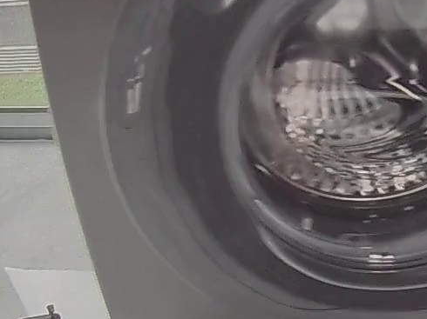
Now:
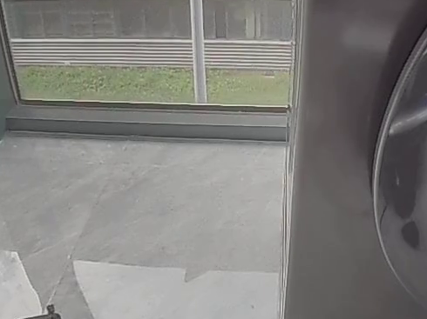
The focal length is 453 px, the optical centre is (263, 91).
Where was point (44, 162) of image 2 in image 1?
out of view
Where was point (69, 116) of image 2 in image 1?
out of view
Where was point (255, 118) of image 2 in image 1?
hidden
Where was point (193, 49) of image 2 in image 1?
hidden
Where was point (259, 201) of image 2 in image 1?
hidden
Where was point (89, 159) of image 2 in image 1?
out of view
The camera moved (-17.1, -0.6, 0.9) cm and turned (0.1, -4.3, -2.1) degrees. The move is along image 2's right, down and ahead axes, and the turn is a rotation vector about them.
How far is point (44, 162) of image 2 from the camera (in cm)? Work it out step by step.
In image 1: out of view, so can't triangulate
Estimated depth ≈ 106.8 cm
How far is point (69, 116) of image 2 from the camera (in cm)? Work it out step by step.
In image 1: out of view, so can't triangulate
Estimated depth ≈ 118.0 cm
